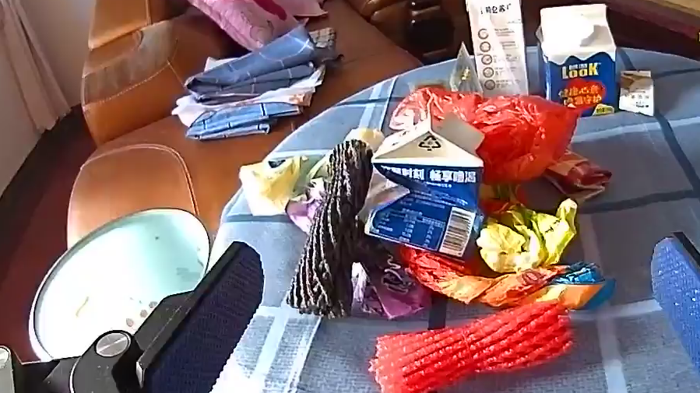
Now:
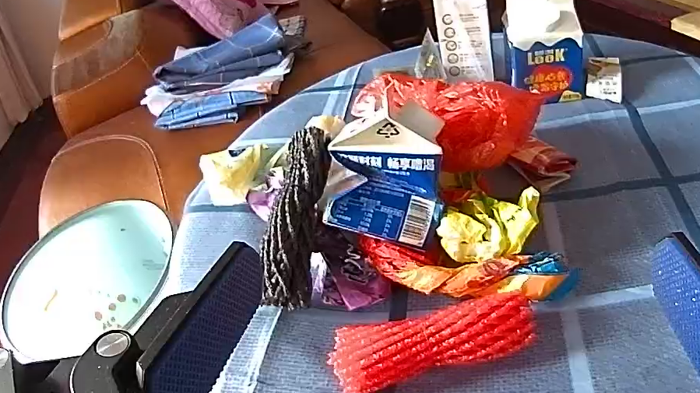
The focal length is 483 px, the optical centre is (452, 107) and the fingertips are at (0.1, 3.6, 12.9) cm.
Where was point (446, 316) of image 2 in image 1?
[486, 325]
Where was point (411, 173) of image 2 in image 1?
[453, 186]
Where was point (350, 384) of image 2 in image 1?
[392, 391]
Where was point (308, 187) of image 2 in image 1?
[350, 199]
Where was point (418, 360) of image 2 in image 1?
[458, 367]
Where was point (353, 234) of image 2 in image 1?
[394, 245]
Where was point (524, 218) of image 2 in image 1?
[562, 229]
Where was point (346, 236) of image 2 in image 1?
[386, 246]
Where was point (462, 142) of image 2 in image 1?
[501, 155]
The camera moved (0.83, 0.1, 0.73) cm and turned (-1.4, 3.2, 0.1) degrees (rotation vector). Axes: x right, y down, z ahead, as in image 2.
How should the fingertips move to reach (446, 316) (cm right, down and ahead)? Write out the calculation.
Same point in image 1: (486, 325)
Lens distortion: too large to triangulate
Estimated depth: about 23.9 cm
Right of the camera: about -0.3 cm
Down from the camera: about 11.1 cm
From the fingertips = (right, down, depth) - fingertips = (-0.3, 11.1, 23.9) - (0.1, 3.6, 12.9) = (-0.4, 7.5, 11.0) cm
Between the fingers? no
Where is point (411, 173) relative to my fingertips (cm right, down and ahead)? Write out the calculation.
Same point in image 1: (453, 186)
Lens distortion: small
Without the rotation = (453, 186) rotated by (1.4, -3.2, -0.1) degrees = (426, 174)
Shift in x = 426 - 411 = 15 px
Pixels from centre = 426 - 452 = -26 px
Depth = (focal length * move right - pixels from centre * move ahead) / shift = (483 * 0.83 - (-26) * 0.73) / 15 = (400.89 - (-18.98)) / 15 = 419.87 / 15 = 28.0 cm
Right of the camera = (x - centre x) * depth / focal length = (411 - 452) * 28.0 / 483 = -2.4 cm
Down from the camera = (y - centre y) * depth / focal length = (173 - 107) * 28.0 / 483 = 3.8 cm
From the fingertips = (right, down, depth) - fingertips = (-2.4, 3.8, 28.0) - (0.1, 3.6, 12.9) = (-2.5, 0.2, 15.1) cm
Between the fingers? no
